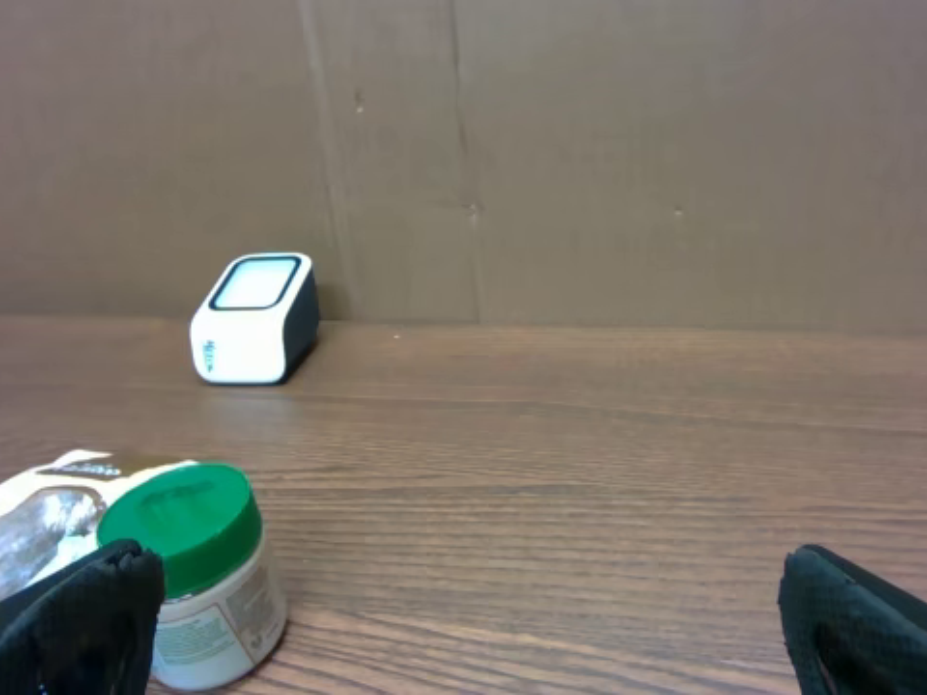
[request] Starting at the middle of the photo, does the path to the green-lidded jar at 190,514 head towards or away from the right border?
[reply] away from
[request] If you swept your eyes down from the top edge of the picture, which of the white barcode scanner at 253,321 or the green-lidded jar at 190,514 would you come to first?
[reply] the white barcode scanner
[request] Would the white barcode scanner at 253,321 need a longer hook than the green-lidded jar at 190,514 to pull it in to the camera?
[reply] yes
[request] If both were the same real size, which would look smaller in the photo: the green-lidded jar at 190,514 or the white barcode scanner at 253,321?
[reply] the white barcode scanner
